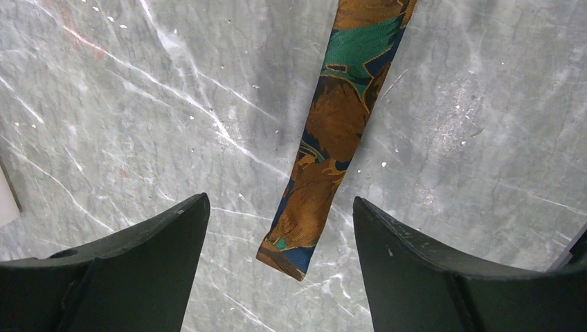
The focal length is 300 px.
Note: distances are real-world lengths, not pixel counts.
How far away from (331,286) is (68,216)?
23.3cm

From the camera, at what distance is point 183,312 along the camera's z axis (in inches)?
4.68

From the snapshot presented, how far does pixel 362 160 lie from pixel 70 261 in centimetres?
15.1

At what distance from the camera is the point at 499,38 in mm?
144

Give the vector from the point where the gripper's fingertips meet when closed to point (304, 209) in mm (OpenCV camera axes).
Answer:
(13, 7, 25)

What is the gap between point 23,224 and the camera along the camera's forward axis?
27.6cm

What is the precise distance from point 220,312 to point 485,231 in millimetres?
221

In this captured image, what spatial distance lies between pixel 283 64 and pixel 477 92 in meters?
0.10

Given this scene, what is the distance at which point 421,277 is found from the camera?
7.1 cm

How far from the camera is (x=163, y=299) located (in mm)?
98

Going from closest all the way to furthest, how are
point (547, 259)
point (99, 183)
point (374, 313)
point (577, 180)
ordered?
point (374, 313) < point (577, 180) < point (547, 259) < point (99, 183)

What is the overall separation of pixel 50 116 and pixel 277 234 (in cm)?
19.4

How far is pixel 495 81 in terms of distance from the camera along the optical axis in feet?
0.50

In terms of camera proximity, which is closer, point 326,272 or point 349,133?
point 349,133

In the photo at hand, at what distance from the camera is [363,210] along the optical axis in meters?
0.13

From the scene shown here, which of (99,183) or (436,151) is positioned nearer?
(436,151)

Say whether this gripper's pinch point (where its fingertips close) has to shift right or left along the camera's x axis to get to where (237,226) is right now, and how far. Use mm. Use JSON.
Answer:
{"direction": "left", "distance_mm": 35}

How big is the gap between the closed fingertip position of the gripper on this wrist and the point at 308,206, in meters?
0.03

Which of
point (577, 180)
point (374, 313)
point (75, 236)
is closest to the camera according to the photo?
point (374, 313)

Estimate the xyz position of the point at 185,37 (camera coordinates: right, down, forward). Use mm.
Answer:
(-64, -77, 176)

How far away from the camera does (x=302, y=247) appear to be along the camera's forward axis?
175mm

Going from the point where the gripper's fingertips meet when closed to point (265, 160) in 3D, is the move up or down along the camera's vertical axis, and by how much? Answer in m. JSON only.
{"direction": "up", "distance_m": 0.023}

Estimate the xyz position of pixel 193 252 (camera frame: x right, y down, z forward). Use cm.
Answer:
(-4.2, 3.6, 12.7)

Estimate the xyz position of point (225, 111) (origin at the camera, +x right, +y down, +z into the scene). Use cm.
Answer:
(-4.3, -3.6, 19.0)

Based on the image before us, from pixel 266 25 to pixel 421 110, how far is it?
97 mm

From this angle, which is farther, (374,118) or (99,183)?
(99,183)

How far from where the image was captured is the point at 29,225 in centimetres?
27.5
